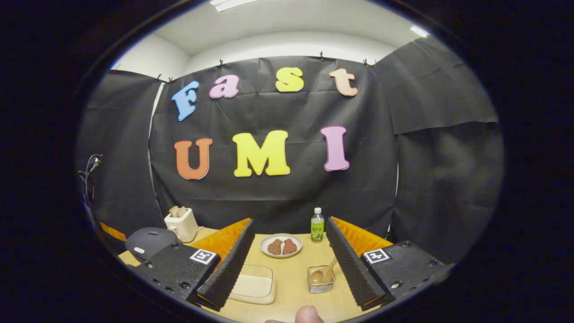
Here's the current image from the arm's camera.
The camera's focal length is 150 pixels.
Determine whether pixel 353,82 is positioned at a distance of less than 710 mm from the camera.
a: Yes b: No
=> b: No
What's the z-distance of pixel 189,97 from the camera?
a: 525 mm b: 800 mm
=> b: 800 mm
More than 1000 mm between the camera and pixel 344,198?
a: No b: Yes
=> a: No
How far away does pixel 224,210 sit from the point where this was shot?
a: 840 mm b: 270 mm c: 153 mm d: 476 mm
=> a: 840 mm
How far is it from pixel 232,144 over to pixel 193,222?
a: 174 mm b: 619 mm c: 1165 mm d: 328 mm
=> b: 619 mm
Distance between pixel 353,82 and pixel 224,210 please
a: 6094 mm b: 1440 mm c: 12535 mm d: 2963 mm
=> b: 1440 mm
